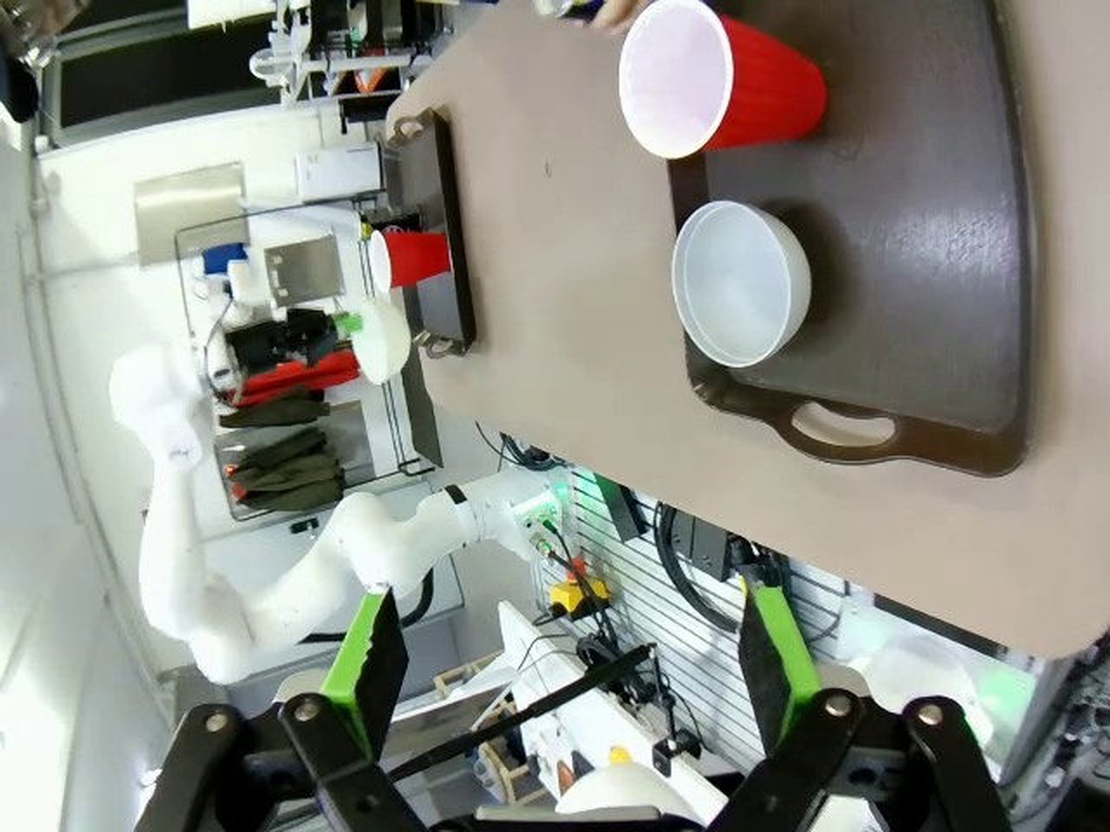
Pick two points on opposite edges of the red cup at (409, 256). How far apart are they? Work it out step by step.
Actual span ≈ 8.1 cm
Endpoints: (408, 232), (411, 284)
Span in the image = √((411 - 408)² + (284 - 232)²) = 52 px
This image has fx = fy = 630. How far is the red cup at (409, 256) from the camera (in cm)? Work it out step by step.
Depth = focal length × actual span / span in the image = 630 × 8.1 / 52 = 98.1 cm
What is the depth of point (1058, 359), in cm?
26.4
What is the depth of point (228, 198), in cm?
355.7
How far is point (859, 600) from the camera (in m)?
0.604
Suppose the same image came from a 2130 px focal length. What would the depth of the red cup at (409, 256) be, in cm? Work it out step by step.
Depth = focal length × actual span / span in the image = 2130 × 8.1 / 52 = 331.8 cm
